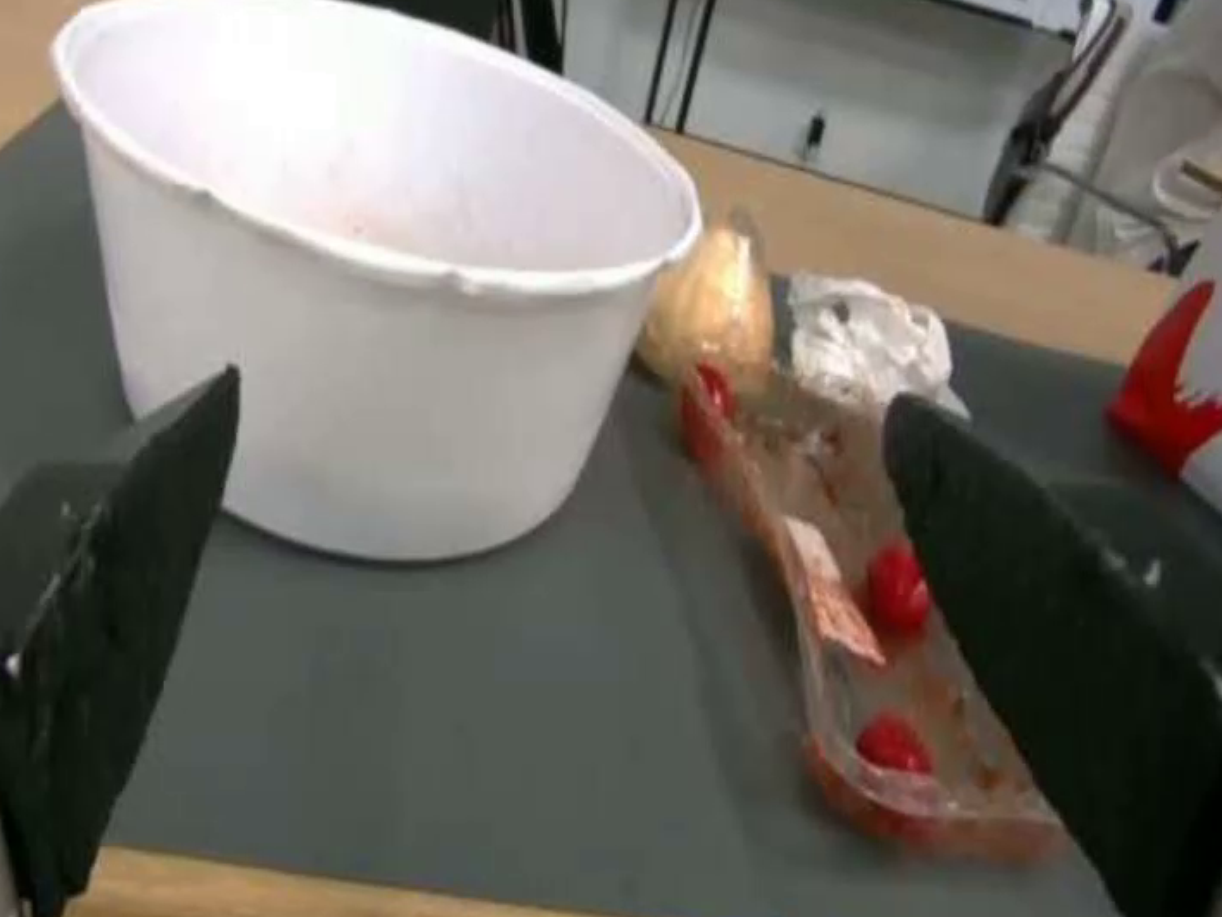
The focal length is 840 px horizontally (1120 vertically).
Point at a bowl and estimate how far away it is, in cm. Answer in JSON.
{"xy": [392, 316], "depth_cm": 22.2}
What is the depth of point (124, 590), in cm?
9.3
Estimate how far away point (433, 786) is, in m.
0.224
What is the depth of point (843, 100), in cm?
307.1
